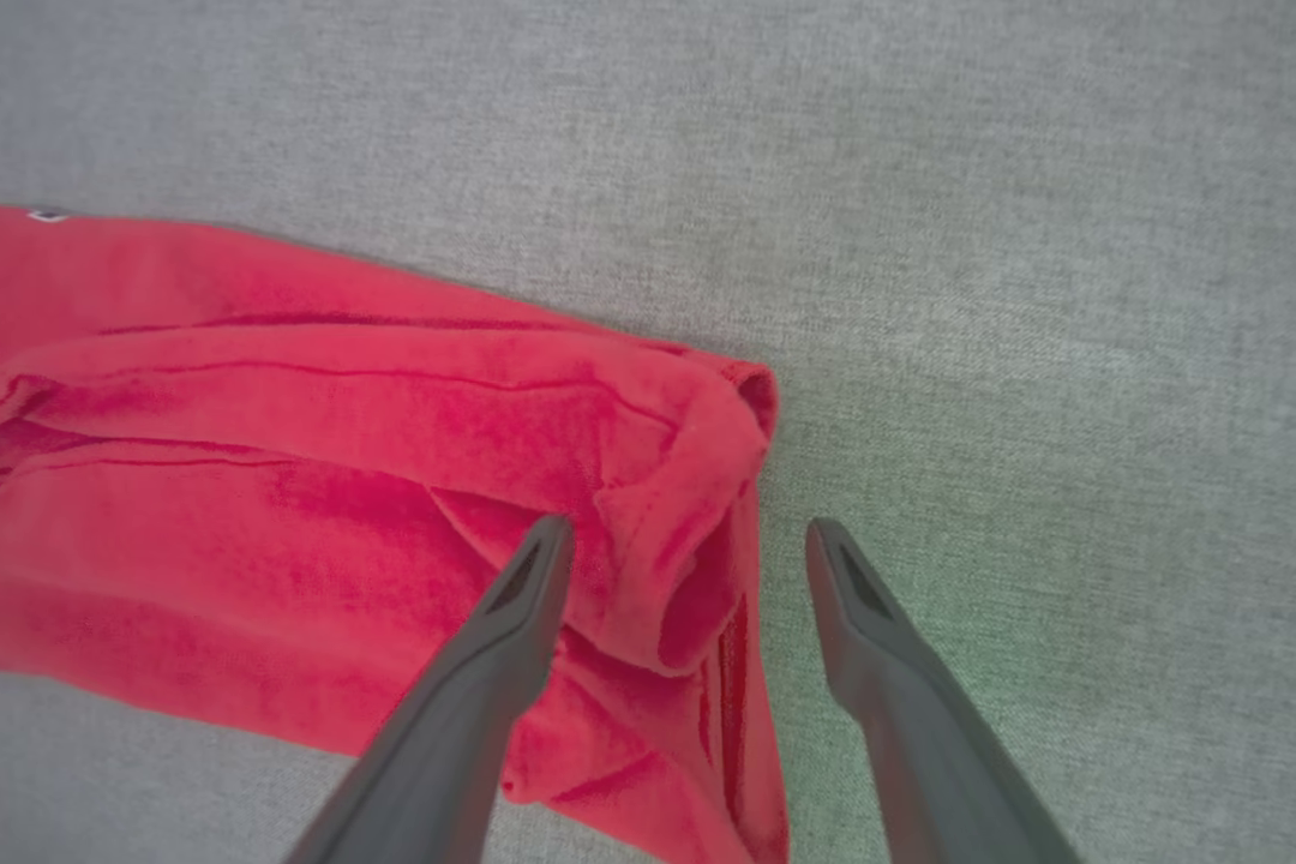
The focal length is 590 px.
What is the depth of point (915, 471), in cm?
12.9
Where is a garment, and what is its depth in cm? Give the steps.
Pixel: (271, 480)
Edges: (295, 742), (418, 276)
Size in the image = √((418 − 295)² + (742 − 276)²) = 482 px
Actual size ≈ 11.4 cm
Distance from the camera = focal length × actual size ÷ size in the image = 590 × 11.4 ÷ 482 = 14.0 cm
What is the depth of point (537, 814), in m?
0.139
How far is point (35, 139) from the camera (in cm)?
18.2
